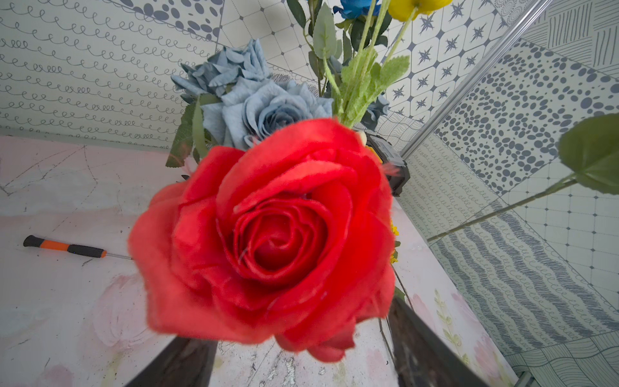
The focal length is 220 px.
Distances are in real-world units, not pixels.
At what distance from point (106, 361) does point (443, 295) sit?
2.584 ft

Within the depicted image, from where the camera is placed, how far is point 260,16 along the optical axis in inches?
17.20

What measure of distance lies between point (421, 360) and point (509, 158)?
0.859 m

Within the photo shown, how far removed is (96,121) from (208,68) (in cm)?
48.7

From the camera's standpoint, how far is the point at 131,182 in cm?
45.0

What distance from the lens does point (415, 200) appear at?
0.929 metres

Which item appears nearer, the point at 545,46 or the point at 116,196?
the point at 116,196

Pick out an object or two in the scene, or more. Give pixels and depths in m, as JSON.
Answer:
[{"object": "screwdriver", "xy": [65, 247], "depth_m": 0.329}]

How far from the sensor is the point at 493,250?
69.9cm

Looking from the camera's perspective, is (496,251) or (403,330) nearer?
(403,330)

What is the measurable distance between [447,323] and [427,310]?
0.230 ft

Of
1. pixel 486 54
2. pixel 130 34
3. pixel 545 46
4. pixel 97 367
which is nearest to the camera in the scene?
pixel 97 367

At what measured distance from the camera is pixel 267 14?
43.7 centimetres

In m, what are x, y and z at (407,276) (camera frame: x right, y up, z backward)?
(0.306, -0.247, -0.647)

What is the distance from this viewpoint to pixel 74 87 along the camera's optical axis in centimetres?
41.5

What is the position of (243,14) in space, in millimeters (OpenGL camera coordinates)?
(-121, 318, -424)

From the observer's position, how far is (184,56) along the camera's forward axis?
439 mm

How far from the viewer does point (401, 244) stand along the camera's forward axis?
29.03 inches
